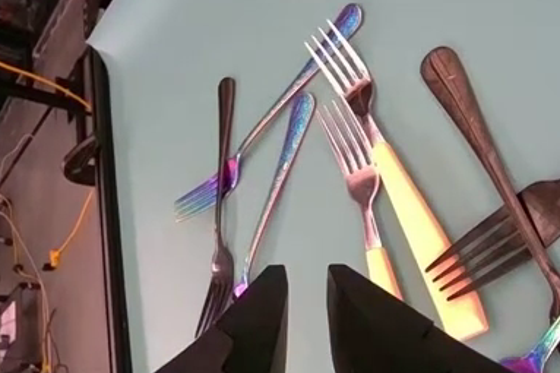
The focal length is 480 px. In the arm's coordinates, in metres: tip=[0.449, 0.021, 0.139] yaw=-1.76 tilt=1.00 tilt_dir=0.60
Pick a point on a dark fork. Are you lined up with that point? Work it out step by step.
Dark fork: at (487, 249)
Going straight down, the gripper lands at: (533, 308)
Error right in the picture ~ -0.014 m
Error up in the picture ~ 0.027 m
Picture right, in the arm's axes = (cos(yaw), sin(yaw)) = (cos(-1.76), sin(-1.76)) = (-0.188, -0.982)
Picture up, in the arm's axes = (-sin(yaw), cos(yaw)) = (0.982, -0.188)
Move = error right * picture right + error up * picture up = -0.014 * (-0.188, -0.982) + 0.027 * (0.982, -0.188) = (0.029, 0.009) m
Target = tip + move = (0.449, 0.021) + (0.029, 0.009) = (0.478, 0.030) m
Length of the move = sqrt(0.029**2 + 0.009**2) = 0.030 m
Lined up (within 0.02 m)? 0.030 >= 0.02, so no
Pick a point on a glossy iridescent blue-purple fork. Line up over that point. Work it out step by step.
Glossy iridescent blue-purple fork: at (195, 202)
Going straight down, the gripper lands at: (533, 308)
Error right in the picture ~ -0.244 m
Error up in the picture ~ 0.099 m
Picture right, in the arm's axes = (cos(yaw), sin(yaw)) = (cos(-1.76), sin(-1.76)) = (-0.188, -0.982)
Picture up, in the arm's axes = (-sin(yaw), cos(yaw)) = (0.982, -0.188)
Move = error right * picture right + error up * picture up = -0.244 * (-0.188, -0.982) + 0.099 * (0.982, -0.188) = (0.143, 0.221) m
Target = tip + move = (0.449, 0.021) + (0.143, 0.221) = (0.592, 0.242) m
Length of the move = sqrt(0.143**2 + 0.221**2) = 0.263 m
Lined up before the move (within 0.02 m)? 0.263 >= 0.02, so no
